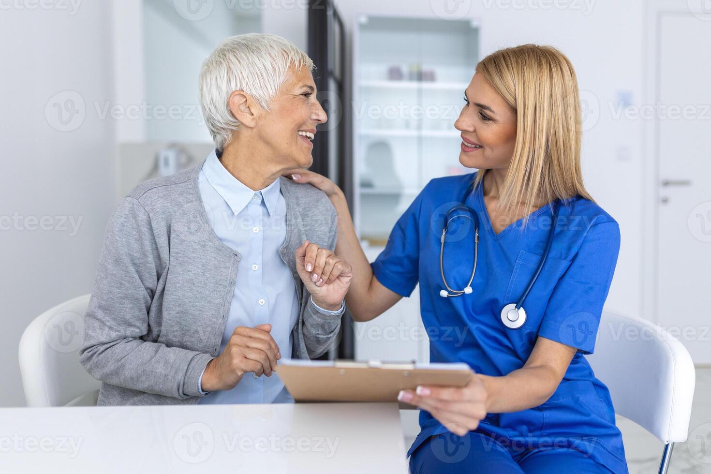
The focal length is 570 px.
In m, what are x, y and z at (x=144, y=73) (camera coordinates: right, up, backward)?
(-1.11, 0.86, -2.96)

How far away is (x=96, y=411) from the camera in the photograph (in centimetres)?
84

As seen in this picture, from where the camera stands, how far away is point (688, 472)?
206cm

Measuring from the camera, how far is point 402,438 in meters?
0.73

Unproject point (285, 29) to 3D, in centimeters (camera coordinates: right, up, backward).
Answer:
(-42, 123, -333)

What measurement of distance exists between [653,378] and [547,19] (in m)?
3.07

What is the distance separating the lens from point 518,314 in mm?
1118

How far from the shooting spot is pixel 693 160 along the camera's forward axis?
3754mm

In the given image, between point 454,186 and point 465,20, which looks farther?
point 465,20

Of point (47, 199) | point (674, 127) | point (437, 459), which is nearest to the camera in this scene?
point (437, 459)

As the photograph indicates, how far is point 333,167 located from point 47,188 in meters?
1.47

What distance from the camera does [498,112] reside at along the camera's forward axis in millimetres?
1237

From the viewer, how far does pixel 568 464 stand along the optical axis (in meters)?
1.00

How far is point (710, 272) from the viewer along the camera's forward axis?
3.79 metres

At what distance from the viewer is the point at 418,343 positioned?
10.4 feet

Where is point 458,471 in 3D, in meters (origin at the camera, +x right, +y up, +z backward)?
(0.18, -0.41, -0.98)

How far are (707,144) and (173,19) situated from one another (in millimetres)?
3422

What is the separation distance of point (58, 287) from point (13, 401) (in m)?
0.49

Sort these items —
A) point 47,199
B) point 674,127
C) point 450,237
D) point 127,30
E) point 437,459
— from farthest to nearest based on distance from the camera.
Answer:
point 674,127 → point 127,30 → point 47,199 → point 450,237 → point 437,459

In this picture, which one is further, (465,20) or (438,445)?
(465,20)

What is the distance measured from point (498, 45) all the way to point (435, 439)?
9.93 ft

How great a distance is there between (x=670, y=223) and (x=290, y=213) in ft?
10.9

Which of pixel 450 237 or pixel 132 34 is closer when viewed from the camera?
pixel 450 237
